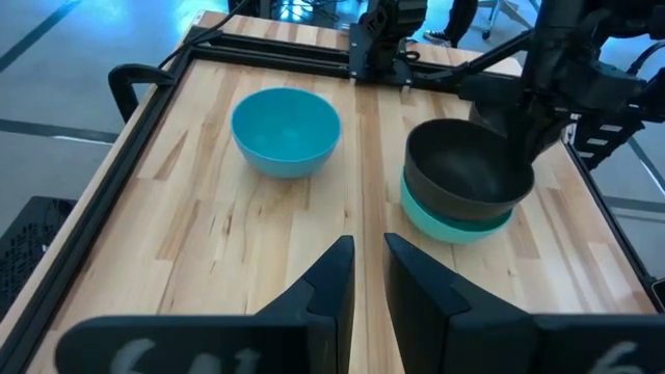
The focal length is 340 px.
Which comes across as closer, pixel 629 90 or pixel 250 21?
pixel 629 90

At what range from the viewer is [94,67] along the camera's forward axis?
6.321ft

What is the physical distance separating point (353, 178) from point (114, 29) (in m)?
2.455

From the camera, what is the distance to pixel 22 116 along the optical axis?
1.621 m

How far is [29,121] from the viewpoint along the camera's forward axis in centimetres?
161.4

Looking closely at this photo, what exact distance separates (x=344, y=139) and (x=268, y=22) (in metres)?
0.399

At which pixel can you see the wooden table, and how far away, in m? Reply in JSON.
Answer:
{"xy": [208, 249], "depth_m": 0.412}

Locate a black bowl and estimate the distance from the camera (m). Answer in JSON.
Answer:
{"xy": [469, 164], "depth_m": 0.459}

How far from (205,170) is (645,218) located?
7.178 ft

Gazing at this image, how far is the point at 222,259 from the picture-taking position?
1.338 feet

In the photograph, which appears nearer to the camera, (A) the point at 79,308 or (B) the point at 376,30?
(A) the point at 79,308

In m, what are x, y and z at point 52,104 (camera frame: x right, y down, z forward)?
(-1.449, -0.441, 1.702)

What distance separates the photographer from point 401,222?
0.478 metres

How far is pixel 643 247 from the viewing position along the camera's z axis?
159.6 centimetres

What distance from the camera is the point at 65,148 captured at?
1542 mm

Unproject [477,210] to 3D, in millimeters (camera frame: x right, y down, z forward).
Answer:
(159, 22, 376)

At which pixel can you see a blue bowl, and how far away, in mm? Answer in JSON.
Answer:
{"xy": [286, 131], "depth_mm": 527}

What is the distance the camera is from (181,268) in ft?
1.290

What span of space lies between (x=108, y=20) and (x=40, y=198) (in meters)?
2.126

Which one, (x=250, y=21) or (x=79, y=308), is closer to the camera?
(x=79, y=308)
